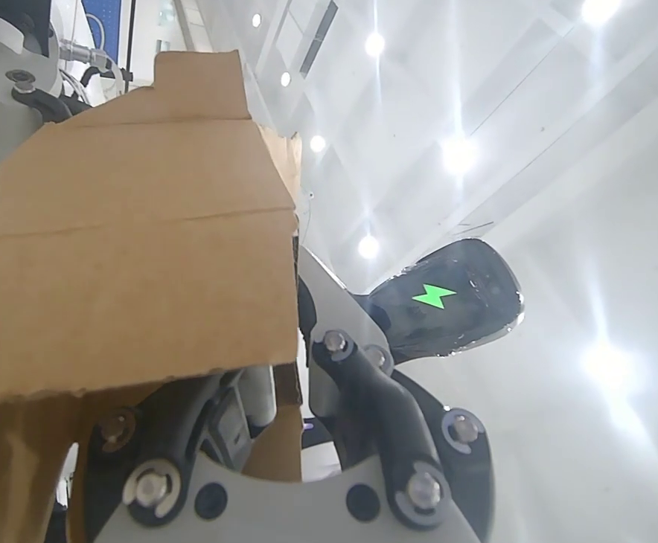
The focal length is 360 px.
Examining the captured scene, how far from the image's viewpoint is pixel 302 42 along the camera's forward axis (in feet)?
18.50

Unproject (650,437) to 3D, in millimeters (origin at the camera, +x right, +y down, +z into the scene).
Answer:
(2987, 1542, 3451)

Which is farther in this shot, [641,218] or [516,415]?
[516,415]

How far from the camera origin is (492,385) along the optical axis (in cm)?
429.9

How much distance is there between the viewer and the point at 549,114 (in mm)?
4028

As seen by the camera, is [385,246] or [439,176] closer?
[439,176]

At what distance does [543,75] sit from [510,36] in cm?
58.9

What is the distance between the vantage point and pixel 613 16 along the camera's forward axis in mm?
3496

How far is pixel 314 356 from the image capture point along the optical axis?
8.8 cm

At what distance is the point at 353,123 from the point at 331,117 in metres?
0.45

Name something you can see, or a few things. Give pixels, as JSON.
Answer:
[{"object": "carton", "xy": [282, 430]}, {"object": "panels", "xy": [97, 269]}]

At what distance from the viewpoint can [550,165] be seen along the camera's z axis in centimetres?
410.6

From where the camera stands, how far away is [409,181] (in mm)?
5069

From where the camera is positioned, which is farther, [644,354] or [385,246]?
[385,246]

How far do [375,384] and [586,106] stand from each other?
4.96m

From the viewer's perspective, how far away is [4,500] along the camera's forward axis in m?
0.07

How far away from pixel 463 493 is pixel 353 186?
559.5cm

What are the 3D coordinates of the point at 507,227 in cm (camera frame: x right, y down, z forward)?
(210.3, -51.8, 437.8)
